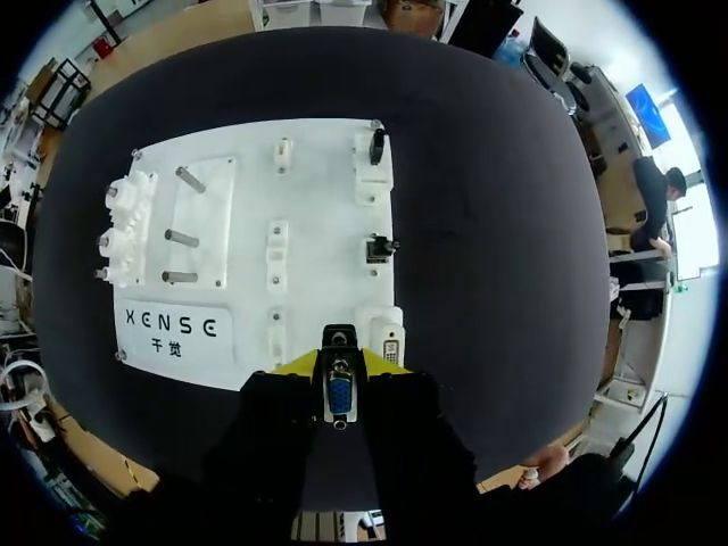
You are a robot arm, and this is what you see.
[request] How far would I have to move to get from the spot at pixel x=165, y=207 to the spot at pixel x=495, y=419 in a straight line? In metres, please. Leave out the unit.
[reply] 0.432
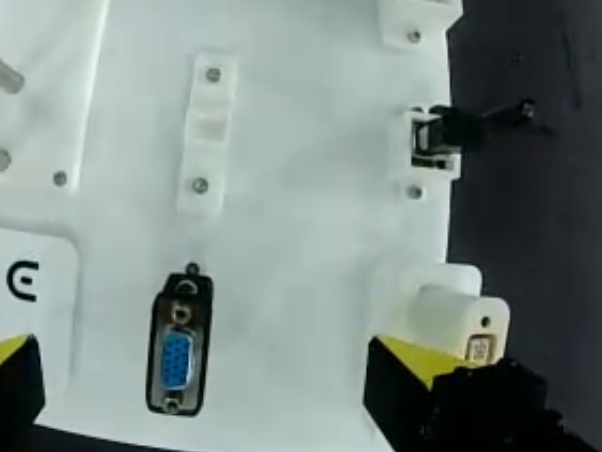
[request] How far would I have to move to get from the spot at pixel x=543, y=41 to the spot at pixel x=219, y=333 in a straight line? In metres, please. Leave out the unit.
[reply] 0.204
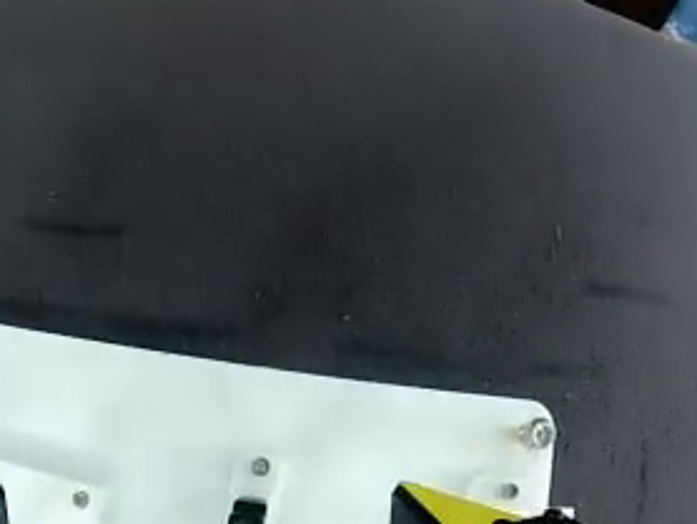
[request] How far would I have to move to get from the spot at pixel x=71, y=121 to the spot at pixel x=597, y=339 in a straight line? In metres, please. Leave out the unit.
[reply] 0.224
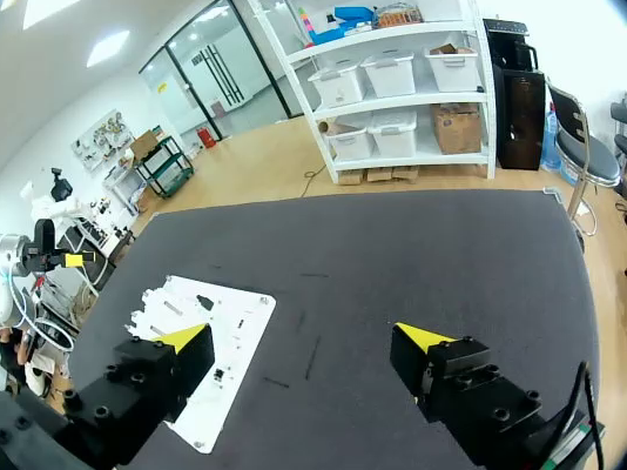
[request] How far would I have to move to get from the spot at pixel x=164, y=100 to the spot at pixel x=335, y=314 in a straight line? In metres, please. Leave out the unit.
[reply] 4.430
